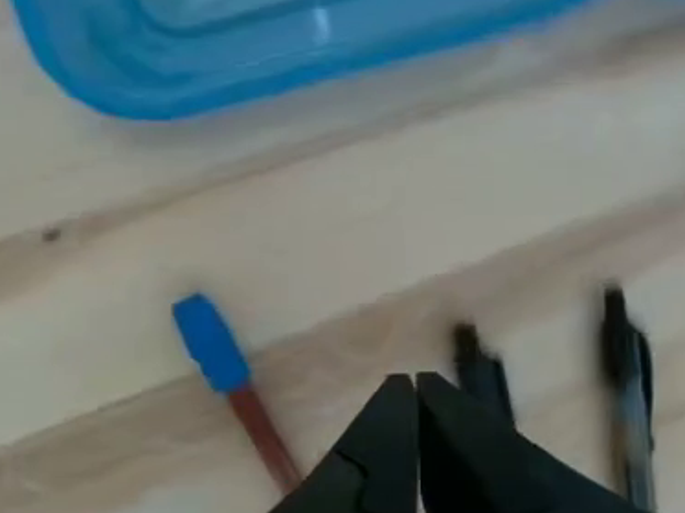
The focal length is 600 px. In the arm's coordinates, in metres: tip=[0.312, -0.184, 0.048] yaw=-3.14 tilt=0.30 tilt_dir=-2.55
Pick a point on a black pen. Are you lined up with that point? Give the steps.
Black pen: at (627, 361)
Going straight down, the gripper lands at: (336, 317)
Offset right in the image ≈ 0.088 m
Offset up in the image ≈ -0.016 m
Image right, in the arm's axes = (cos(yaw), sin(yaw)) = (cos(-3.14), sin(-3.14)) = (-1.000, -0.002)
Image up, in the arm's axes = (-sin(yaw), cos(yaw)) = (0.002, -1.000)
Move = offset right × image right + offset up × image up = 0.088 × (-1.000, -0.002) + (-0.016) × (0.002, -1.000) = (-0.088, 0.016) m
Goal = tip + move = (0.312, -0.184) + (-0.088, 0.016) = (0.224, -0.168) m
Distance to move = √((-0.088)² + 0.016²) = 0.089 m
Lined up (within 0.02 m)? 0.089 ≥ 0.02, so no
